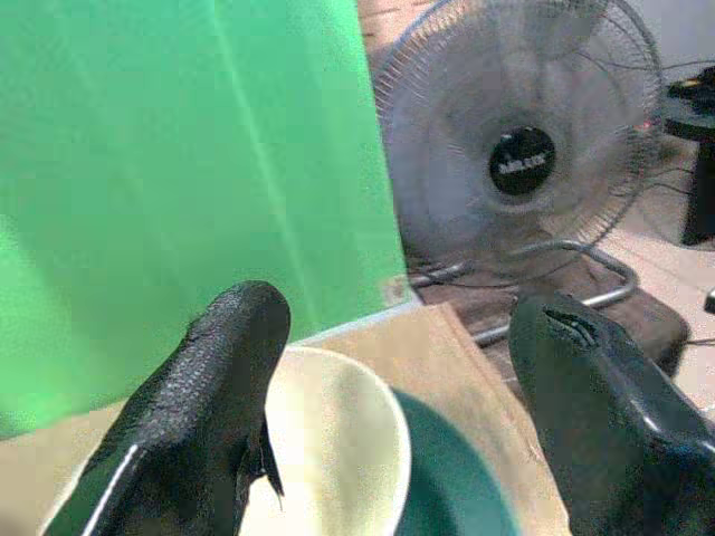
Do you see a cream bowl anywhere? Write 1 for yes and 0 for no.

1

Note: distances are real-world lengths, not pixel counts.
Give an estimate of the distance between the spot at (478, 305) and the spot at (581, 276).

about 7.2 inches

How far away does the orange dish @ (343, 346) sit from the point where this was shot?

no orange dish in this image

